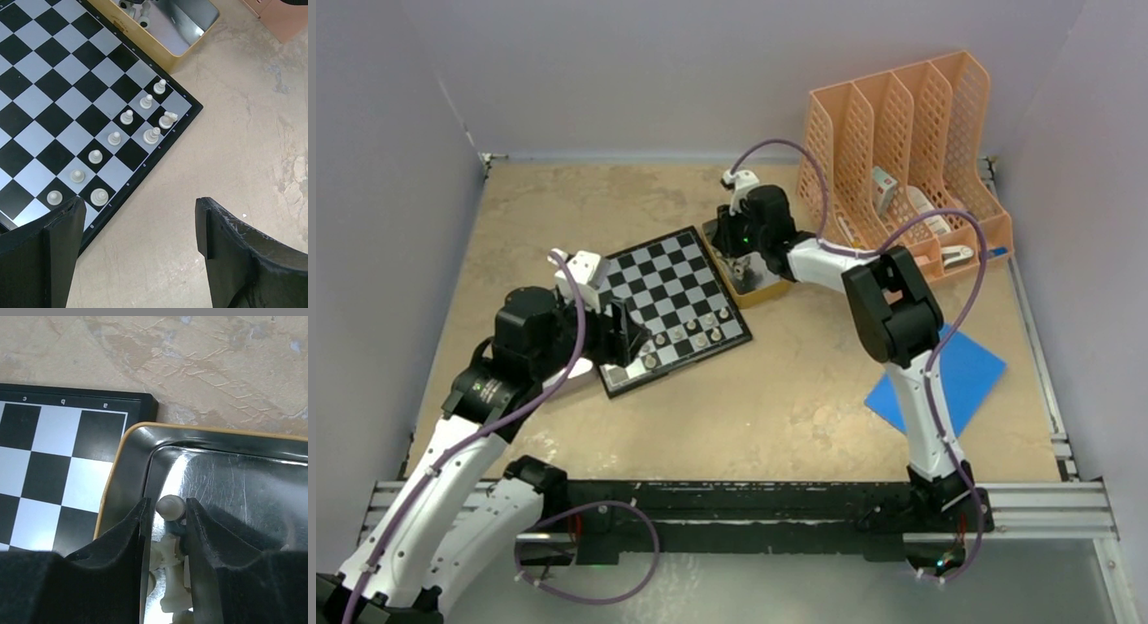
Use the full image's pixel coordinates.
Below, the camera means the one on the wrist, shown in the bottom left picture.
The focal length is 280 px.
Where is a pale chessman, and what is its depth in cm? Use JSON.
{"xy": [171, 504], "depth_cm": 16.9}
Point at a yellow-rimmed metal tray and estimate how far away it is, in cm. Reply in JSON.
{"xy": [279, 483], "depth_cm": 15.9}
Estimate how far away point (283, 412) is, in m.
0.168
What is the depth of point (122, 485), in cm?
14.6
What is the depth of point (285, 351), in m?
0.173
